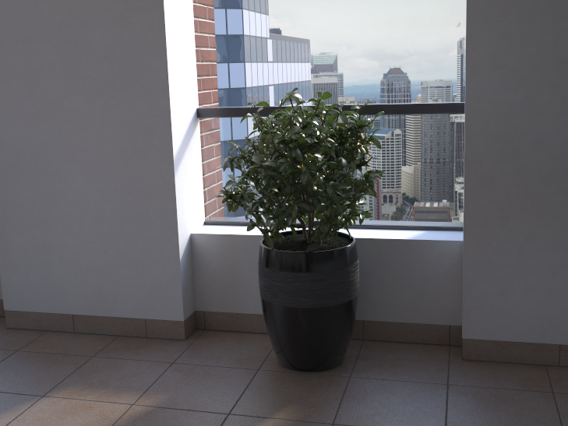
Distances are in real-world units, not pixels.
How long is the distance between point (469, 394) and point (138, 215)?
66.2 inches

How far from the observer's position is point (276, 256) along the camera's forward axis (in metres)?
2.85

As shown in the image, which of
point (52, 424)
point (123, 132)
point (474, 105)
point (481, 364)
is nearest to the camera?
point (52, 424)

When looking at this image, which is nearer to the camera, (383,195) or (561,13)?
(561,13)

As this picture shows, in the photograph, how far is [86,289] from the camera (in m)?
3.45

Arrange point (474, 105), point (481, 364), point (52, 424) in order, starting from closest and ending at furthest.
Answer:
point (52, 424)
point (474, 105)
point (481, 364)

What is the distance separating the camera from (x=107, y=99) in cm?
321

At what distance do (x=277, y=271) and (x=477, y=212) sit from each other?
87 cm

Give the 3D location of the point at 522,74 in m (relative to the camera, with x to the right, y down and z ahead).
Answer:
(0.95, -0.55, 2.74)

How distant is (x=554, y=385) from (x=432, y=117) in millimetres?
1271

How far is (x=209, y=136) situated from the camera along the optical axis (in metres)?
3.49

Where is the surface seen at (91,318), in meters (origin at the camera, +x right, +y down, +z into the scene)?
(-0.96, 0.53, 3.48)

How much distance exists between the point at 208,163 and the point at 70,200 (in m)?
0.70

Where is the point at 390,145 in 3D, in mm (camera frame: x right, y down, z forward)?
(507, -322, 3271)

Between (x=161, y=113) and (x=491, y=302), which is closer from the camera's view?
(x=491, y=302)

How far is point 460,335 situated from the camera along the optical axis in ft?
10.4

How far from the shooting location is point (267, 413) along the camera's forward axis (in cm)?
264

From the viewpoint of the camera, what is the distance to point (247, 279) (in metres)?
3.38

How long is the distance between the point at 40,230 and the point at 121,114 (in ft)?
2.46

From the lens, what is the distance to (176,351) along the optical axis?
3.24 metres

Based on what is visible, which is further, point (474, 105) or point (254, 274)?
point (254, 274)

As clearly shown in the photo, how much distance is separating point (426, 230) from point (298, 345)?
0.87 m

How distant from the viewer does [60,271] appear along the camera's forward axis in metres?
3.46
